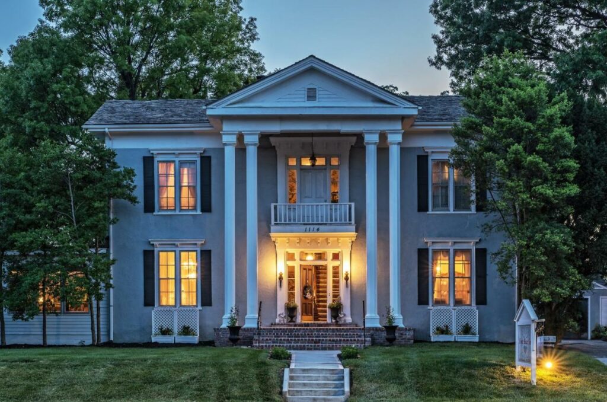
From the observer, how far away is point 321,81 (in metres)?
25.2

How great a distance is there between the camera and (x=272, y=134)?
26.3 m

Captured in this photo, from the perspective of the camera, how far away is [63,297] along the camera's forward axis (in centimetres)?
2450

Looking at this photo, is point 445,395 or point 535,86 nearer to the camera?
point 445,395

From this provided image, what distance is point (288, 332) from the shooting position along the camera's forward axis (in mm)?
24672

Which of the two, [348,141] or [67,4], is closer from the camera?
[348,141]

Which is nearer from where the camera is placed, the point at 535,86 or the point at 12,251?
the point at 535,86

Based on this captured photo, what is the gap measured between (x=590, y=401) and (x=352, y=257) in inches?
426

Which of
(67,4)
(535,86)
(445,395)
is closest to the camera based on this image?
(445,395)

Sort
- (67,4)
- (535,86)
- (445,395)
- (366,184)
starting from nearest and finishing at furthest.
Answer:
(445,395)
(535,86)
(366,184)
(67,4)

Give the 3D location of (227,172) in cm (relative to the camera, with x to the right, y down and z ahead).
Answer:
(-247, -91, 2530)

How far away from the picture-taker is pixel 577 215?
22.1 metres

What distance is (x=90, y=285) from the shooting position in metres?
24.8

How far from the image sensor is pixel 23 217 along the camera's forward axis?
24.6m

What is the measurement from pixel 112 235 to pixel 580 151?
1530 centimetres

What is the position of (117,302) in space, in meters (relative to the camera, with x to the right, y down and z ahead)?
(-6.36, 3.45, 26.59)

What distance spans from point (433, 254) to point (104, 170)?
449 inches

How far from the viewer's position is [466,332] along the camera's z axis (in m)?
26.0

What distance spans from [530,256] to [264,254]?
377 inches

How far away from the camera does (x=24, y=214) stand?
25.0 metres

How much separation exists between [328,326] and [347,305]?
129 cm

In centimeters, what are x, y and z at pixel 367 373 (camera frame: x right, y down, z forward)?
(159, 428, 1933)

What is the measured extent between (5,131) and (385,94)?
1862cm
